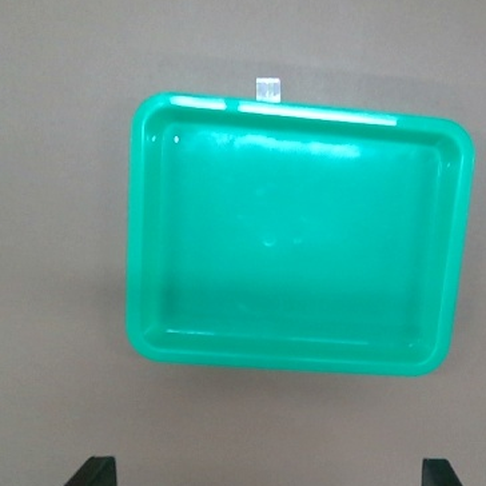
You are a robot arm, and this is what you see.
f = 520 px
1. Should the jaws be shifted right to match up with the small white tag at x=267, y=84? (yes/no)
No.
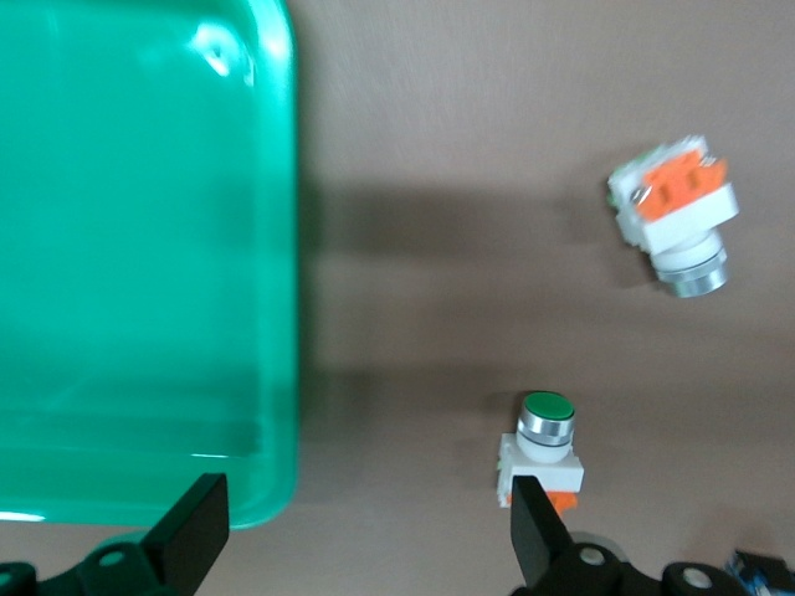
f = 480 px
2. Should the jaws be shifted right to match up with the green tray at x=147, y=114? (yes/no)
No.
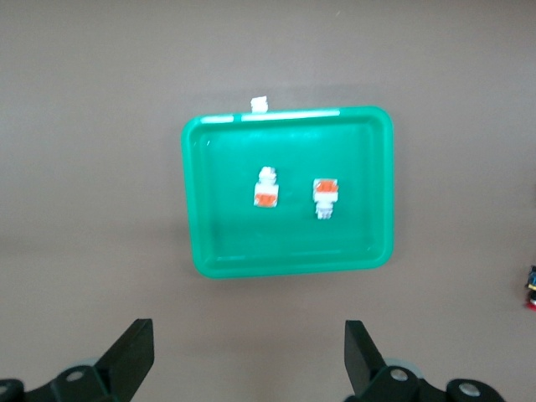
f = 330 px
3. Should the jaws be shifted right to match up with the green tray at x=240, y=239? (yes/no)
No.
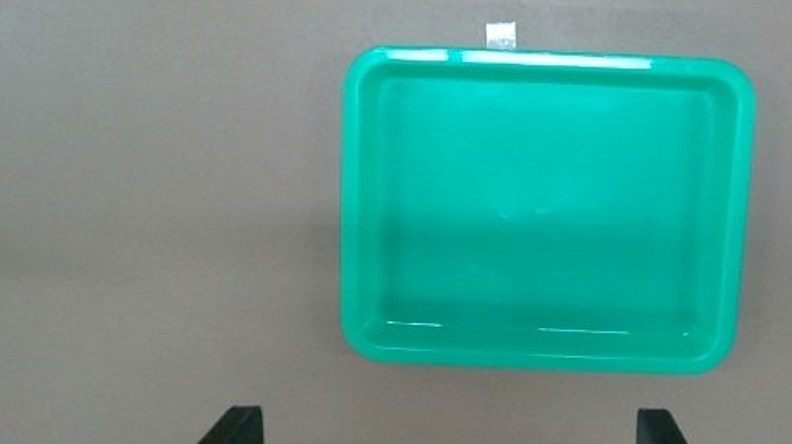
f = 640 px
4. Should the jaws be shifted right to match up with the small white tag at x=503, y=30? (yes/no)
Yes.
